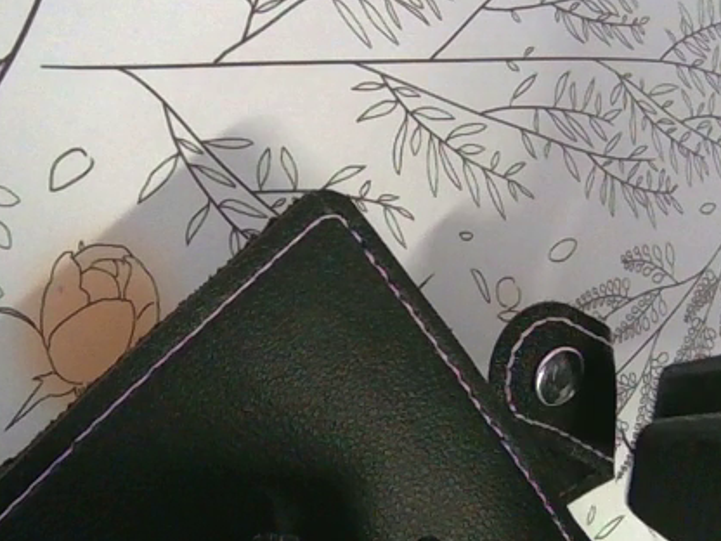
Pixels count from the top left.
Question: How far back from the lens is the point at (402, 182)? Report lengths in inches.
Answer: 5.0 inches

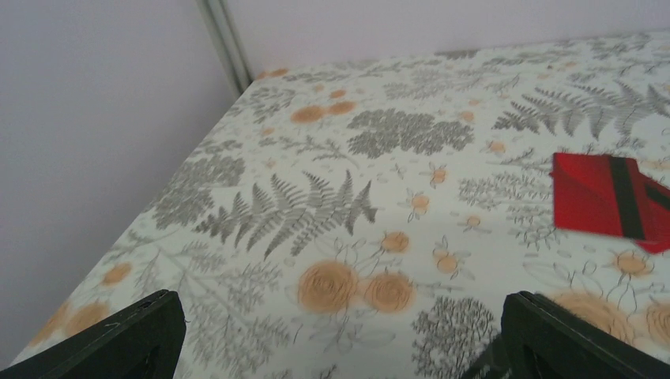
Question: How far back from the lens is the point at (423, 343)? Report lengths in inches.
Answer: 7.3 inches

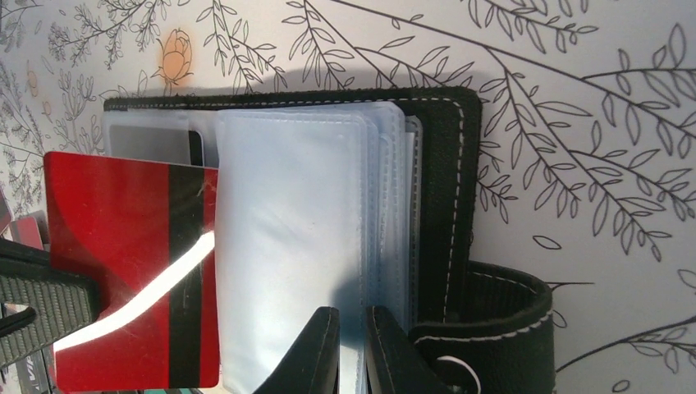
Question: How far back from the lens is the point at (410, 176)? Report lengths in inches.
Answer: 3.3 inches

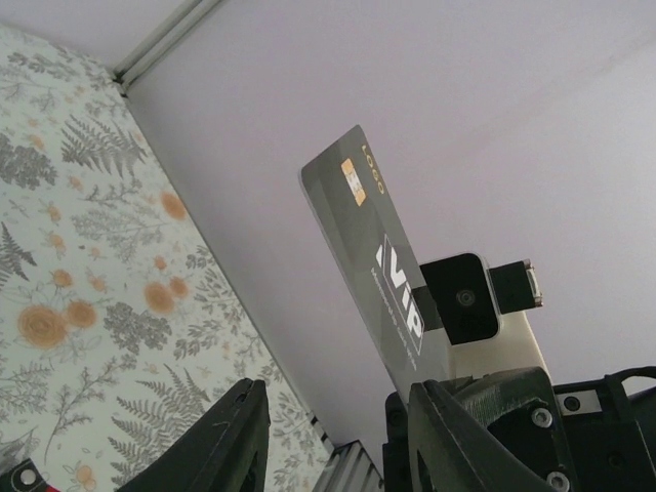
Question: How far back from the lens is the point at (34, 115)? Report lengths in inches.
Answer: 20.1 inches

